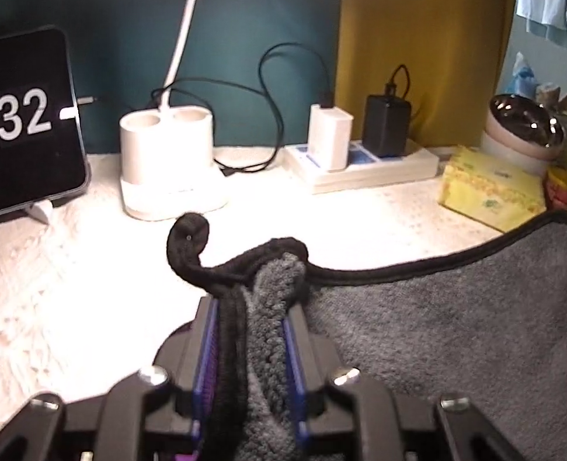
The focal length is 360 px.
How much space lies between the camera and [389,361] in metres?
0.120

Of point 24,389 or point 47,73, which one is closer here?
point 24,389

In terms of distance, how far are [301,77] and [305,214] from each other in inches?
6.37

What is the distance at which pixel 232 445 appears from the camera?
8.5 centimetres

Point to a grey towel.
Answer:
(470, 345)

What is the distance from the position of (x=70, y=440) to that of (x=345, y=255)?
0.252 metres

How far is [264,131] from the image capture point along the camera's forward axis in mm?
403

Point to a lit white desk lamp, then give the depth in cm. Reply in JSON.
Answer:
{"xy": [173, 170], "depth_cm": 32.7}

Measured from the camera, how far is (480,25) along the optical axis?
35.4cm

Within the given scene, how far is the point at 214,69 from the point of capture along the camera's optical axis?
340mm

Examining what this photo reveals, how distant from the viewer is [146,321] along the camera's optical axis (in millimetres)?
211

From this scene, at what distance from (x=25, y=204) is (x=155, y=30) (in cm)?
21.7

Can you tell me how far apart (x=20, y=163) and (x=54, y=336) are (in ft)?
0.601

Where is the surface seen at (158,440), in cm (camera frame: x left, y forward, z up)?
(2.7, 6.6, -4.7)

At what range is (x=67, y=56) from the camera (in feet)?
0.914

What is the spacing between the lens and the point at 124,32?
0.303m

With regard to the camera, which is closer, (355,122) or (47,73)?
(47,73)

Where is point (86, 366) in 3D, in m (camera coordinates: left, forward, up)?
(0.113, 0.175, -0.081)

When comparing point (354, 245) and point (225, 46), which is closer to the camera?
point (354, 245)
